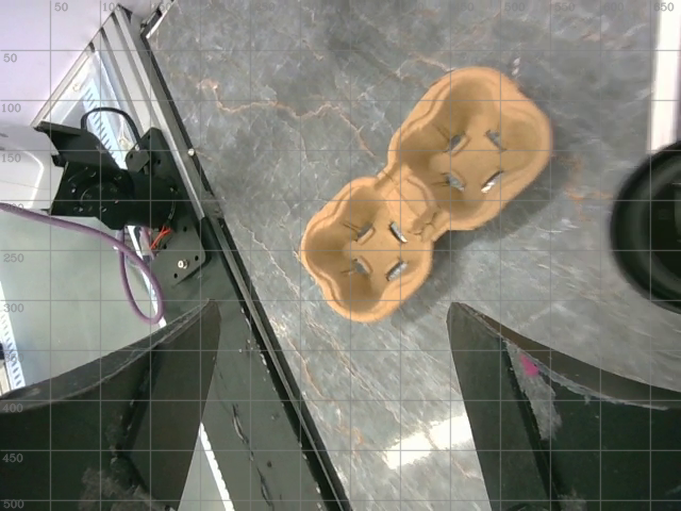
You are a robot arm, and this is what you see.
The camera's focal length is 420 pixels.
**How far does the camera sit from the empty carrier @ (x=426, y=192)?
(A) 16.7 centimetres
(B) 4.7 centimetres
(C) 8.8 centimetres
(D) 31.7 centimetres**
D

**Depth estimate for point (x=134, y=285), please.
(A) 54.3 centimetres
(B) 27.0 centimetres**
A

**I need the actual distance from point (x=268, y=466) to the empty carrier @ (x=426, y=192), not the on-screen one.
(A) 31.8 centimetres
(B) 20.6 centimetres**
A

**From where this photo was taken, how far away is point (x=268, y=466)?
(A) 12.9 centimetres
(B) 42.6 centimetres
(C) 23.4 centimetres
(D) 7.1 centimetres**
B

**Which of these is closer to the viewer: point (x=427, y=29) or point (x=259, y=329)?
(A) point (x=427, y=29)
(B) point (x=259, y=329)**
A

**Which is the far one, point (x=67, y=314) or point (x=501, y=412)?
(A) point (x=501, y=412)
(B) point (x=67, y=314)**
B

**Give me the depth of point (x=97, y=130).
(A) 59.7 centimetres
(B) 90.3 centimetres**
A

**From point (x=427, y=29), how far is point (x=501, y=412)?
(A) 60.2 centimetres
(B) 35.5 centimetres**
B

